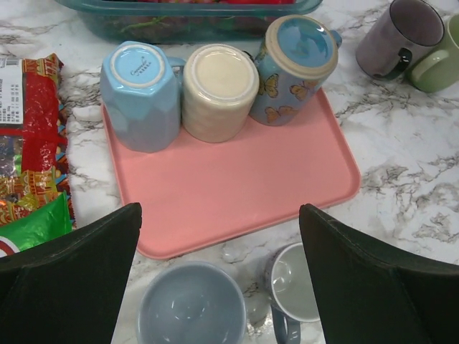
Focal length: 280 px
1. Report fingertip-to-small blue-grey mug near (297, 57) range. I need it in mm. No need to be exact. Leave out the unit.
211
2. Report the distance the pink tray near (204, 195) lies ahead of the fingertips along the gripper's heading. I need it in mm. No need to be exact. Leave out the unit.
121
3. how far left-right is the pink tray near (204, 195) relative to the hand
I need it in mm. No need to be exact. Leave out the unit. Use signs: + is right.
-26
